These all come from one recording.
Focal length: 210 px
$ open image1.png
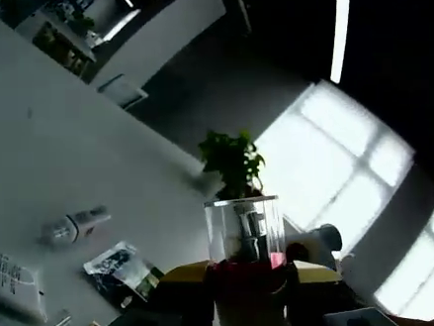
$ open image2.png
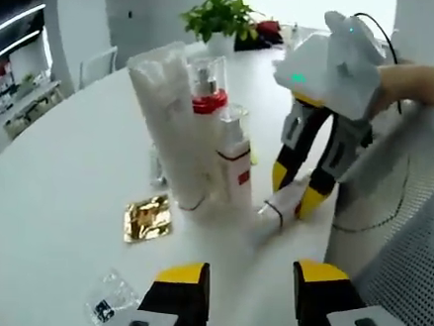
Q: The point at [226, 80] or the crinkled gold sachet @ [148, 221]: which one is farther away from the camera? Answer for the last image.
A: the point at [226, 80]
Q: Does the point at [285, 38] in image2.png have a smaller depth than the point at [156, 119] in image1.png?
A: yes
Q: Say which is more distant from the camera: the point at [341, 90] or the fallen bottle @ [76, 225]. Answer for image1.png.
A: the point at [341, 90]
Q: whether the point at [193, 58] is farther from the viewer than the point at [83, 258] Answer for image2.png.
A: yes
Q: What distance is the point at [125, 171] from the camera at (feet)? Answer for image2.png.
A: 1.1 ft
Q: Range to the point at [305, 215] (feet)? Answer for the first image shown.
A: 7.0 ft
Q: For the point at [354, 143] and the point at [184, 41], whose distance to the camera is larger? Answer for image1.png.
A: the point at [184, 41]
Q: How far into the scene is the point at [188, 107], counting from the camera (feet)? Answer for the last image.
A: 0.6 ft
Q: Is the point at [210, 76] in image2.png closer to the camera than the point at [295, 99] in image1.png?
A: yes
